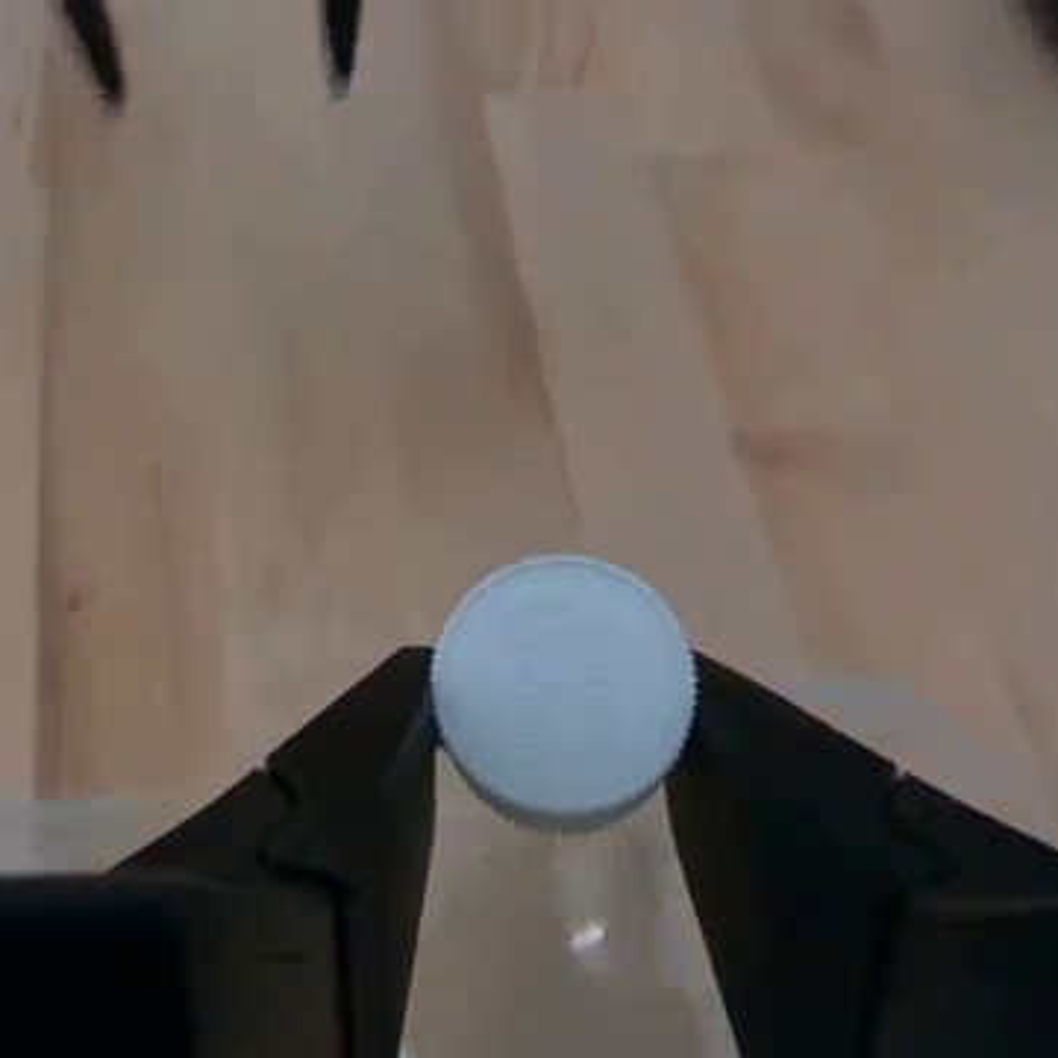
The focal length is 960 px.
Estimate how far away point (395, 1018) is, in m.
0.086
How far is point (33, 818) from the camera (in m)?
0.217
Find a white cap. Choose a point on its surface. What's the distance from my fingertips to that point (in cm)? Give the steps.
Where the fingertips would meet: pixel (561, 706), depth ≈ 11.0 cm
White cap: pixel (562, 677), depth ≈ 9.4 cm
Forward = object depth - fingertip depth = 9.4 - 11.0 = -1.6 cm
Right of the fingertips ≈ -0.1 cm
Down from the fingertips ≈ -0.5 cm
Total distance = √(forward² + right² + down²) = √((-1.6)² + (-0.1)² + (-0.5)²) = 1.7 cm
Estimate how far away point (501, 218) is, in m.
0.293
